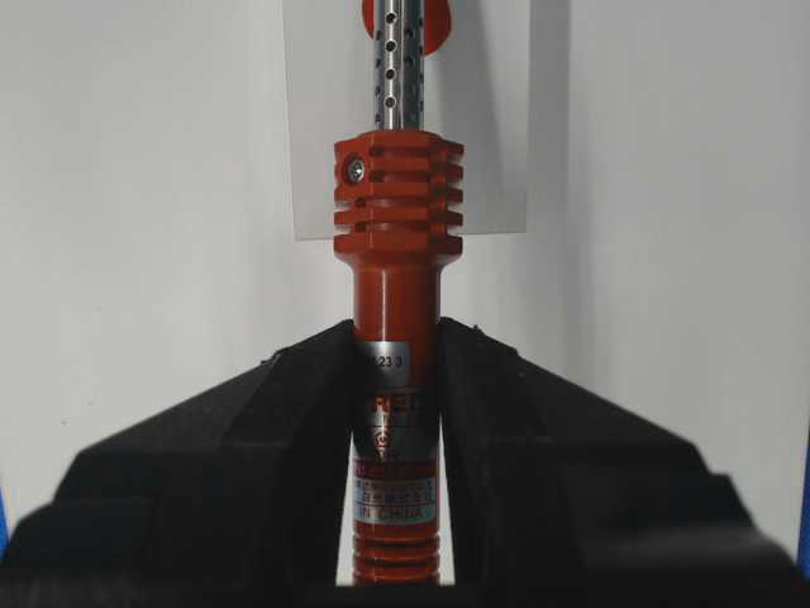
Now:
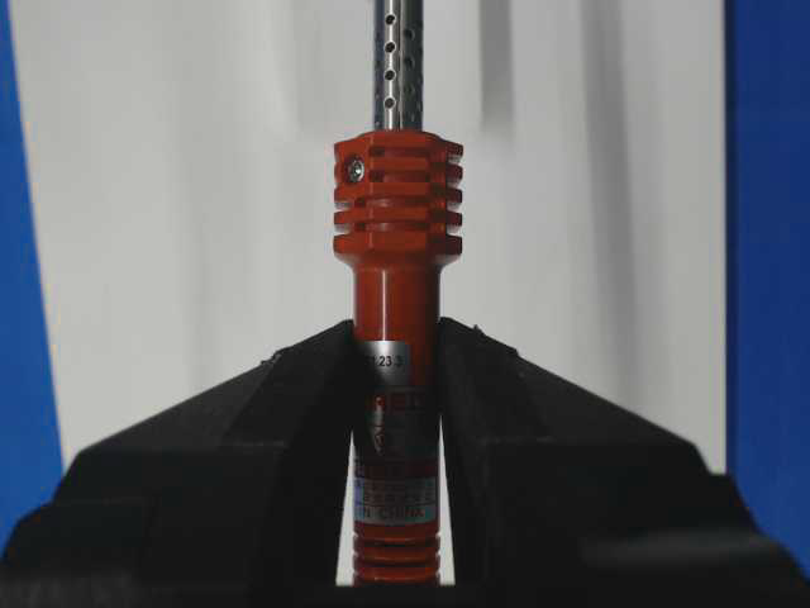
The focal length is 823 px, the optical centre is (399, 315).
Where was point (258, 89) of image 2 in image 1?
[241, 161]
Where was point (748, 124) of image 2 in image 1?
out of view
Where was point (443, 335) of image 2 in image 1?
on the gripper
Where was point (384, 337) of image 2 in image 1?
moved
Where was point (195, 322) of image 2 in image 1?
hidden
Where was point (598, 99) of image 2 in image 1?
[670, 170]
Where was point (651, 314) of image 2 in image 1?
[721, 428]
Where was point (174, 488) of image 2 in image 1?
on the gripper
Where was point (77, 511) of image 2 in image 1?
on the gripper
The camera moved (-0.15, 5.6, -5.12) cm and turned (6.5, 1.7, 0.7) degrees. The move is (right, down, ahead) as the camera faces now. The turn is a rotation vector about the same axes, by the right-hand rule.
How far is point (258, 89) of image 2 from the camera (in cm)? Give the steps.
Match in image 1: (241, 161)
Lens distortion: small
Corrected for the turn = (241, 161) rotated by (-6.5, -1.7, -0.7) degrees = (217, 257)
Disparity in y = 257 − 89 = 168 px
Pixels from centre = 257 − 315 = -58 px
Depth = (focal length × move down − pixels from centre × move ahead) ÷ disparity = (823 × 5.6 − (-58) × (-5.12)) ÷ 168 = (4608.8 − 296.96) ÷ 168 = 4311.84 ÷ 168 = 25.7 cm
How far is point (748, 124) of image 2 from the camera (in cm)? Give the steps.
Match in image 1: out of view, so can't triangulate
Depth by eye ≈ 27.5 cm
